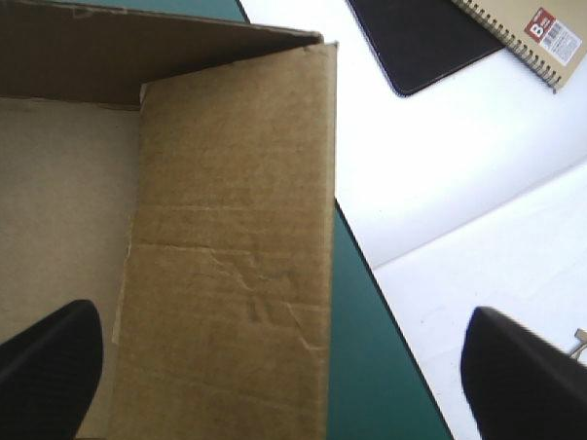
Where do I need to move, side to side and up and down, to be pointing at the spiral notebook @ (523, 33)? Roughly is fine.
right 22 cm, then up 7 cm
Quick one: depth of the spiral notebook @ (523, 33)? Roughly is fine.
44 cm
